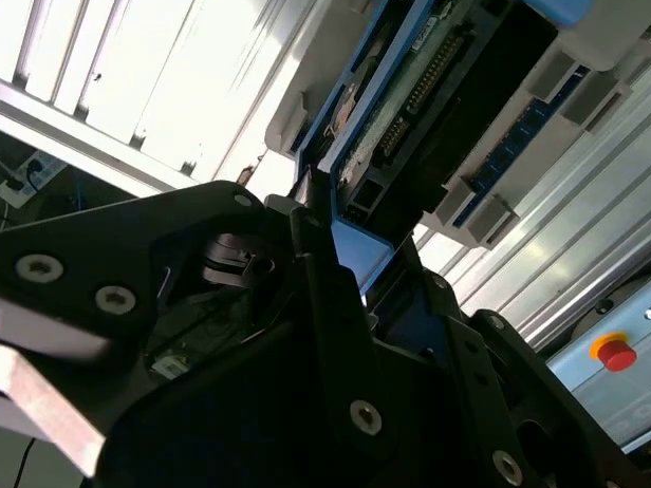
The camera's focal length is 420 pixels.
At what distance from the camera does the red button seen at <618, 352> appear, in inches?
14.8 in
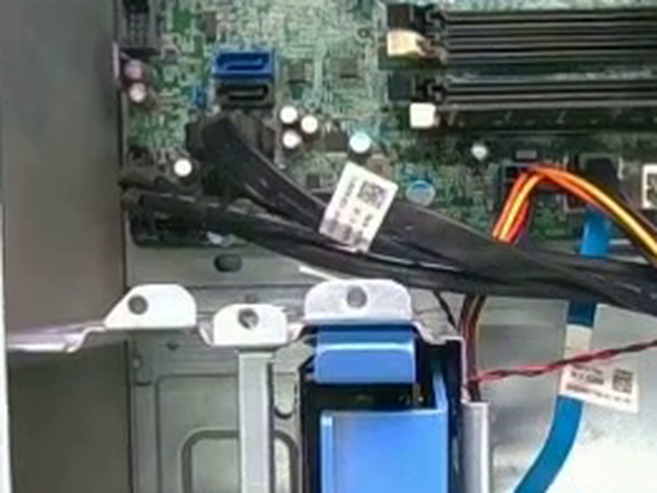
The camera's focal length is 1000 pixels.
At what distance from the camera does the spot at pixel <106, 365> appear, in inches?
11.7 in
